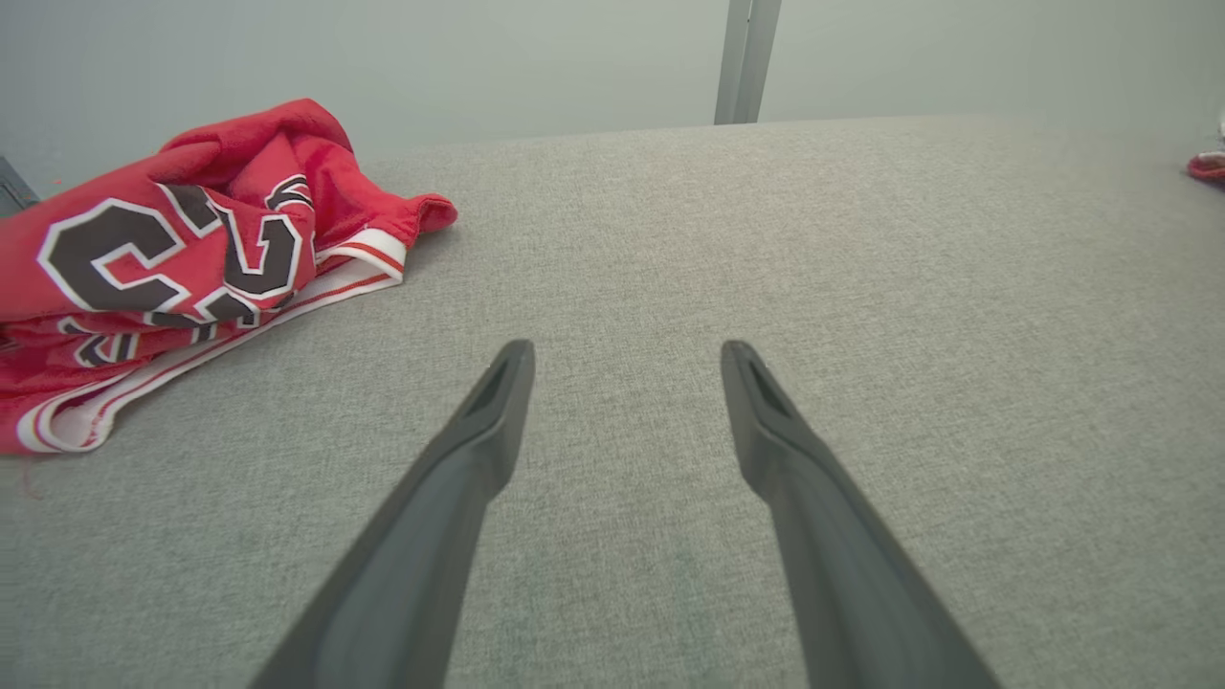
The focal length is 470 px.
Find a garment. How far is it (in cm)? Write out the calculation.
Location: (240, 231)
Endpoints: (137, 163), (235, 345)
Apparent size = √((235 - 137)² + (345 - 163)²) = 207 px
Physical size ≈ 8.4 cm
Distance = focal length × physical size / apparent size = 470 × 8.4 / 207 = 19.1 cm
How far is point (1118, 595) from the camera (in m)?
0.145
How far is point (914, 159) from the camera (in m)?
0.348
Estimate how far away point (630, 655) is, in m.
0.136
